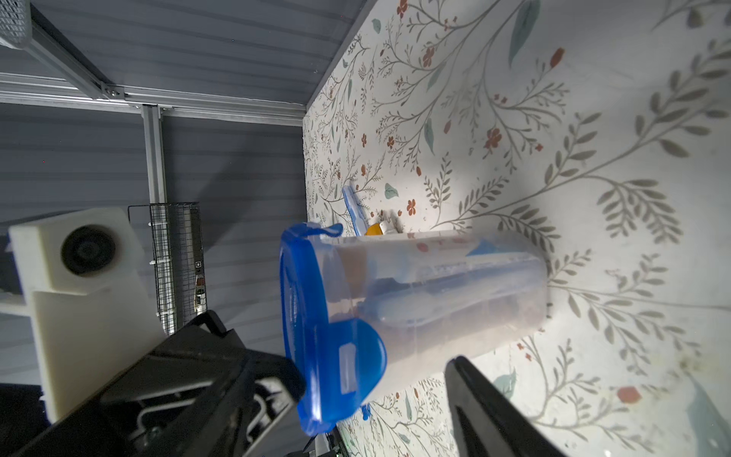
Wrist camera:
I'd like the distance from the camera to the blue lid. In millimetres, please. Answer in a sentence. In this image, the depth of the blue lid is roughly 92 millimeters.
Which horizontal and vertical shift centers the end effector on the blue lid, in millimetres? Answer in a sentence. Getting the TCP in line with the blue lid takes 7 millimeters left and 8 millimeters up.
